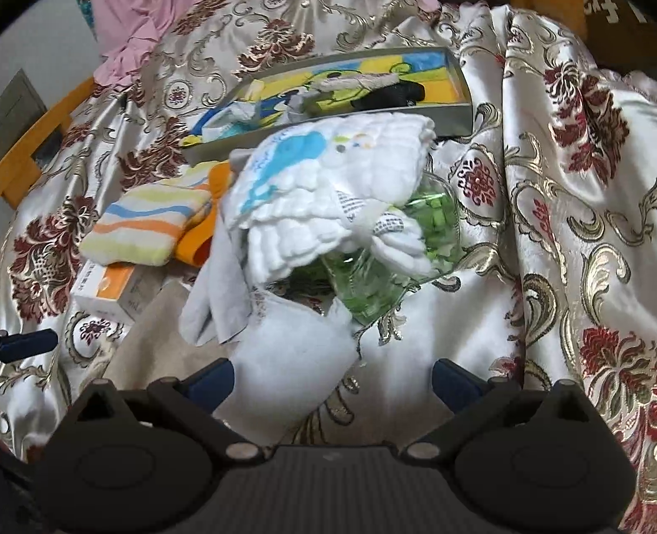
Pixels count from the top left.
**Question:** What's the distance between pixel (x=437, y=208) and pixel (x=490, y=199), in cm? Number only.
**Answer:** 7.2

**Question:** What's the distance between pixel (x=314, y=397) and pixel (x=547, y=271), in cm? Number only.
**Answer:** 14.4

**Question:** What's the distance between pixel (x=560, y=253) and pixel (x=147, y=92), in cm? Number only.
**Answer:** 75.2

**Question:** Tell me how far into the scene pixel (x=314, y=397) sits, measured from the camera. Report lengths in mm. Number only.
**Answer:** 142

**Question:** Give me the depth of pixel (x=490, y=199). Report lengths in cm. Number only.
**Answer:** 21.3

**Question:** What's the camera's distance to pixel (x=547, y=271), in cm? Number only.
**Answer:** 14.3

